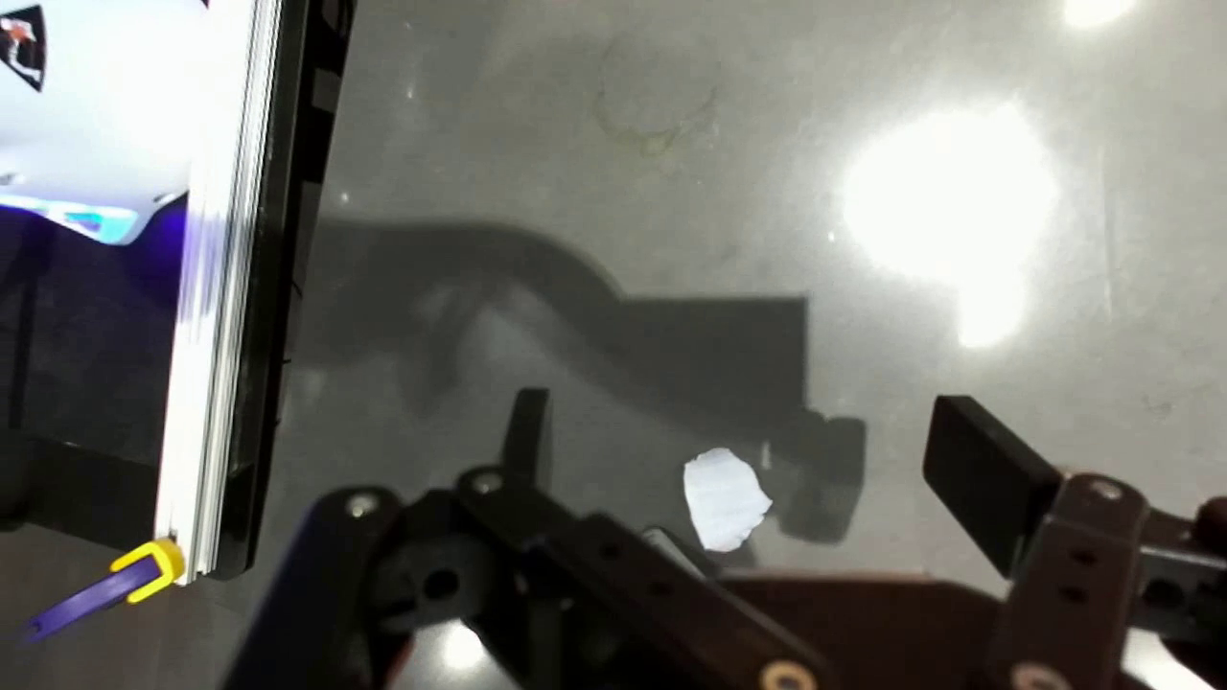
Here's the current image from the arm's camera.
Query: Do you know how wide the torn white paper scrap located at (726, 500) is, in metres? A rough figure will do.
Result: 0.03 metres
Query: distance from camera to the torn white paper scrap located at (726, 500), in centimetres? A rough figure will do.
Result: 31 centimetres
